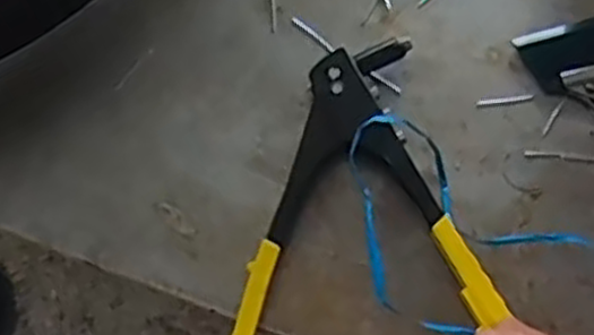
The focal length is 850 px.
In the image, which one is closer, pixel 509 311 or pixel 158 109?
pixel 509 311

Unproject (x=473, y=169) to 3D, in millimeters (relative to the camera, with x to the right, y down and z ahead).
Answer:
(133, 1, 636)

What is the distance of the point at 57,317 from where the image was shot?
138.4cm

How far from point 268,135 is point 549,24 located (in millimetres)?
237

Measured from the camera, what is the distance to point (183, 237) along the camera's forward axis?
63.6 centimetres

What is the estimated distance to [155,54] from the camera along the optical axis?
0.677 meters

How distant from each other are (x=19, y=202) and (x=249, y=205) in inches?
6.80

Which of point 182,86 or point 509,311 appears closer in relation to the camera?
point 509,311

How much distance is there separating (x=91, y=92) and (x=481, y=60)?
304 millimetres

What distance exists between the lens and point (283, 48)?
2.213ft

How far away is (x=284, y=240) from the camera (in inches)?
24.54

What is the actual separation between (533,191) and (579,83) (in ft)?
0.302

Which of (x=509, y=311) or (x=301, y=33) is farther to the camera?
(x=301, y=33)

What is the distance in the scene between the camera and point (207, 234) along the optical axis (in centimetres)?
63.6

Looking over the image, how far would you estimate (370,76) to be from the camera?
0.652 metres

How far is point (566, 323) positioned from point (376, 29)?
265 mm

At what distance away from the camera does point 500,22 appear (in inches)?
26.08

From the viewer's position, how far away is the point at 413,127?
0.631m

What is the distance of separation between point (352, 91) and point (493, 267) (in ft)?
0.542

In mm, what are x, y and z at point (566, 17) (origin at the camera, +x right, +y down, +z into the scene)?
(212, -118, 661)

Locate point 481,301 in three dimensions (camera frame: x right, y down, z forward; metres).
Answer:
(0.128, 0.093, 0.585)
